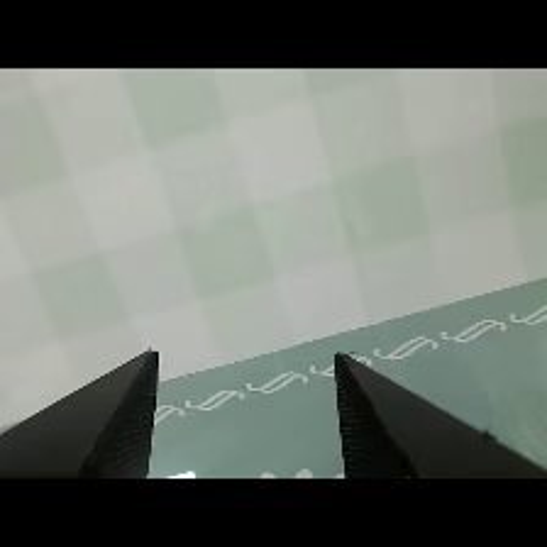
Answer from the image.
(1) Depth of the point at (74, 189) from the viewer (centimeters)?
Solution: 27.9 centimeters
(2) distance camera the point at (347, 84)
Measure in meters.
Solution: 0.259 meters
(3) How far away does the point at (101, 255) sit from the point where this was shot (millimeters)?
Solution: 289 millimeters
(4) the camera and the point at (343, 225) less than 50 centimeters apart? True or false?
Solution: True
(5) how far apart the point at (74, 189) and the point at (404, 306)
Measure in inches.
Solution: 6.7 inches
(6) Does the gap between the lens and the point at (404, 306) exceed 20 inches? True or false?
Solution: False
